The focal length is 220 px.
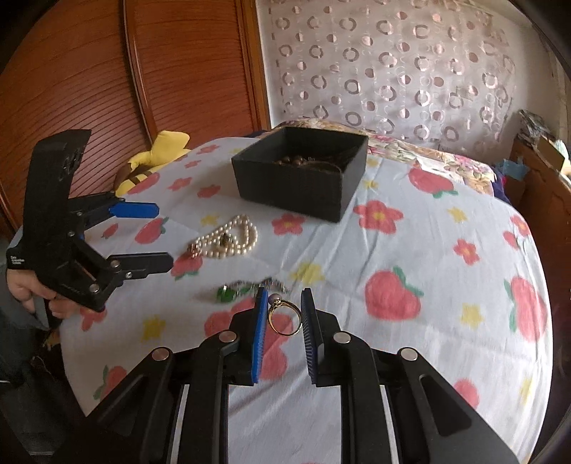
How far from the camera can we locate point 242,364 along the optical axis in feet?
0.23

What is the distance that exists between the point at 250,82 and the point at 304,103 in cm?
99.3

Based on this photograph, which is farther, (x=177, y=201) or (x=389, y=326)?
(x=177, y=201)

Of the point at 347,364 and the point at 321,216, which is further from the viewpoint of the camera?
the point at 321,216

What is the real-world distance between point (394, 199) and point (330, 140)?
0.393 ft

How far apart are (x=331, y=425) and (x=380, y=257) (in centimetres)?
14.2

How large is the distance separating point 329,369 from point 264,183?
19.7cm

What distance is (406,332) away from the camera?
0.13 meters

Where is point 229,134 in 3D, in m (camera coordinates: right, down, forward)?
(-0.315, -0.610, 1.125)

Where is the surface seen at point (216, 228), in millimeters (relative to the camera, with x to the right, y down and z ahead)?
(-74, -13, 233)

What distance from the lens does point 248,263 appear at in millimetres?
193

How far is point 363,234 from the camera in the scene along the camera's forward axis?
0.668 ft

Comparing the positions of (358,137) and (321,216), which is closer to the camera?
(321,216)

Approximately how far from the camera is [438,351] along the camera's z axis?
0.371 ft

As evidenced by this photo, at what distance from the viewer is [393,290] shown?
0.16 metres

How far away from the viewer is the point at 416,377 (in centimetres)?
5.1

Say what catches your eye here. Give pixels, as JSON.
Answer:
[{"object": "gold ring", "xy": [284, 318]}]

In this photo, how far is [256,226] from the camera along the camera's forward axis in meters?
0.23
